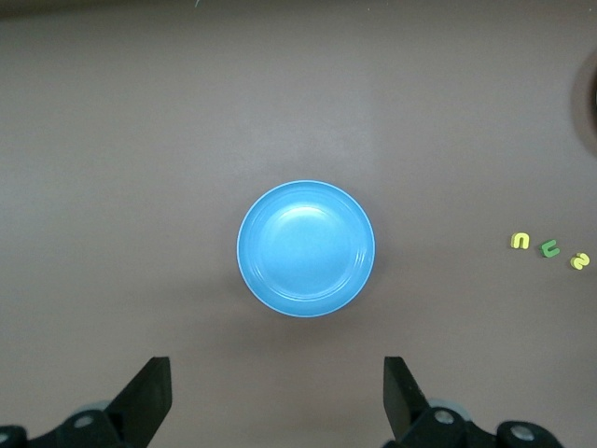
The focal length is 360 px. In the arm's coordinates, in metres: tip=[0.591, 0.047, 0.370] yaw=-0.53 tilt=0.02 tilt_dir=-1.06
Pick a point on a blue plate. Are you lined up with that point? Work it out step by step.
Blue plate: pixel (305, 245)
Going straight down, the gripper lands at: (290, 245)
Error right in the picture ≈ 0.023 m
Error up in the picture ≈ 0.001 m
Picture right, in the arm's axes = (cos(yaw), sin(yaw)) = (cos(-0.53), sin(-0.53)) = (0.863, -0.506)
Picture up, in the arm's axes = (-sin(yaw), cos(yaw)) = (0.506, 0.863)
Move = error right * picture right + error up * picture up = 0.023 * (0.863, -0.506) + 0.001 * (0.506, 0.863) = (0.020, -0.011) m
Target = tip + move = (0.591, 0.047) + (0.020, -0.011) = (0.611, 0.036) m
Distance to move = sqrt(0.020^2 + (-0.011)^2) = 0.023 m
Lined up (within 0.02 m)? 0.023 >= 0.02, so no
